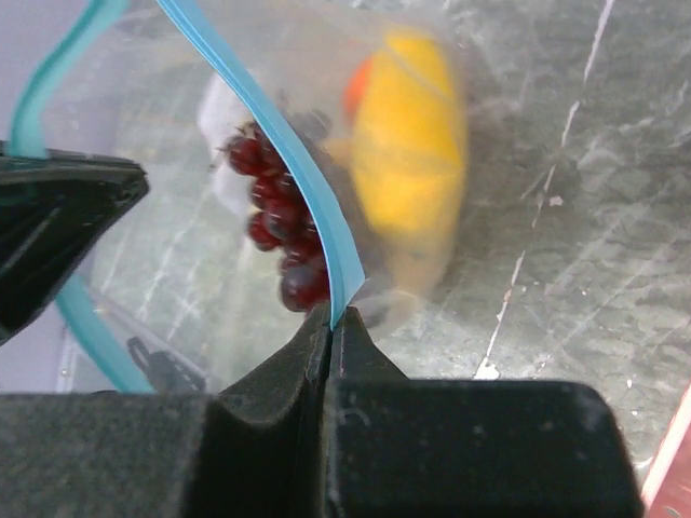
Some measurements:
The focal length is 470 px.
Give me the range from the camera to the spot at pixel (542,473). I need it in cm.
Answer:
I'd say 3.0 centimeters.
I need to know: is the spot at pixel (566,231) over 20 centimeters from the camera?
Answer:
Yes.
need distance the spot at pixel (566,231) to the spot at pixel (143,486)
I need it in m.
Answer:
It comes to 0.307 meters.
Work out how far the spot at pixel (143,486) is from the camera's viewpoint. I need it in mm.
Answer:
It's 30 millimeters away.
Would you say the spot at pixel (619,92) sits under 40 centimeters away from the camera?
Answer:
Yes.
